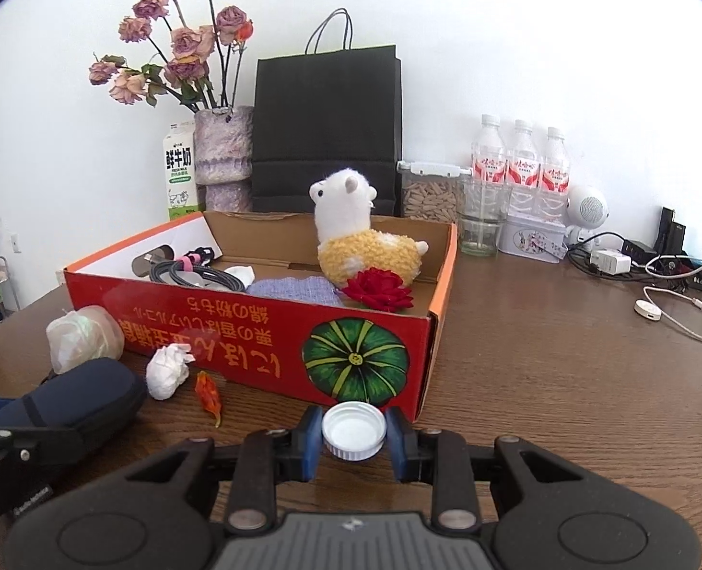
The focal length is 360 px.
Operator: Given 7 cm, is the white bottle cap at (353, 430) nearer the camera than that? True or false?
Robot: False
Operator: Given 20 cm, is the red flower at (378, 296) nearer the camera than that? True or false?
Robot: False
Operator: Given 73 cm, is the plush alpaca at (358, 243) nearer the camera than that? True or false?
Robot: True
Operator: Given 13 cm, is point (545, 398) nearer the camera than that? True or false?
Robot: False
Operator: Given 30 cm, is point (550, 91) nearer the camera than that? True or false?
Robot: False
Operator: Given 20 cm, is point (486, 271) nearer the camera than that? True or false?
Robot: False
